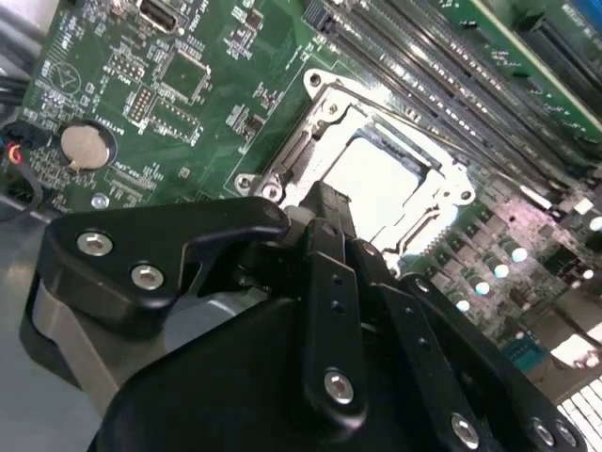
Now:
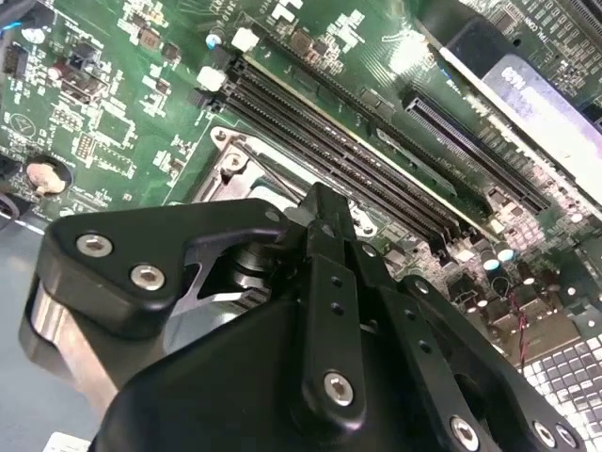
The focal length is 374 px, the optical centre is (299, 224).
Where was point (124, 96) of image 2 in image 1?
[205, 33]
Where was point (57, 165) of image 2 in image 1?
[102, 130]
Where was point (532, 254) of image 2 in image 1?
out of view
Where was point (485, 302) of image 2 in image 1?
[591, 273]
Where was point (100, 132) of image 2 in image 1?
[165, 83]
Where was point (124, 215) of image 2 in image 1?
on the gripper
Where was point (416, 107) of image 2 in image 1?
[542, 27]
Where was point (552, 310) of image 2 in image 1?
out of view
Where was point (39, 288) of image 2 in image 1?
on the gripper
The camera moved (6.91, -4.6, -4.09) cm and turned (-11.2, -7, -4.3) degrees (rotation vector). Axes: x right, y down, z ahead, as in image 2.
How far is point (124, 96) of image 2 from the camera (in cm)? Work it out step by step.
Match in image 1: (205, 33)
Lens distortion: small
Without the rotation = (205, 33) rotated by (11.2, 7, 4.3) degrees = (262, -71)
Parallax in y = -71 - 96 = -167 px
Pixels from centre = -71 - 224 = -295 px
Depth = (focal length * move down - pixels from centre * move ahead) / parallax = (374 * (-4.6) - (-295) * (-4.09)) / (-167) = (-1720.4 - 1206.55) / (-167) = -2926.95 / (-167) = 17.5 cm
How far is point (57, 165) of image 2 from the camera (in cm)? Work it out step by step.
Match in image 1: (102, 130)
Lens distortion: small
Without the rotation = (102, 130) rotated by (11.2, 7, 4.3) degrees = (156, 41)
Parallax in y = 41 - 165 = -124 px
Pixels from centre = 41 - 224 = -183 px
Depth = (focal length * move down - pixels from centre * move ahead) / parallax = (374 * (-4.6) - (-183) * (-4.09)) / (-124) = (-1720.4 - 748.47) / (-124) = -2468.87 / (-124) = 19.9 cm
